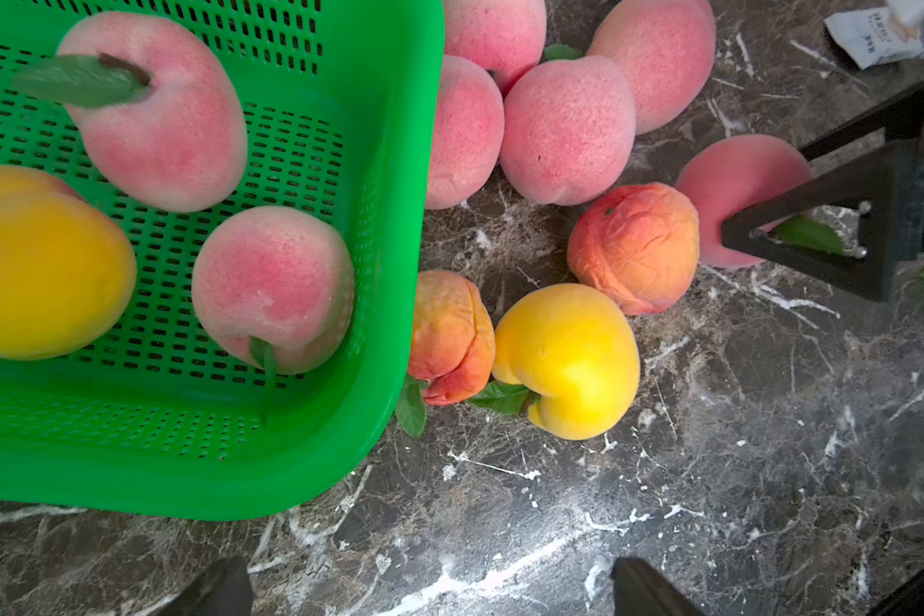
how should u move the fingers to reach the orange-red peach seen at x=751, y=167 (side, height, depth)
[1] 19.1 cm left, 7.0 cm down, 19.6 cm forward
[2] 19.1 cm right, 7.0 cm down, 19.6 cm forward
[3] 19.1 cm left, 7.0 cm up, 19.6 cm forward
[4] 19.1 cm right, 7.0 cm up, 19.6 cm forward
4
Say whether the arm needs to shift left or right to align with the orange peach seen at x=454, y=347.
[1] left
[2] right
2
Does the TCP fall short of the basket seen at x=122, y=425 after 4 cm along its heading?
[1] No
[2] Yes
2
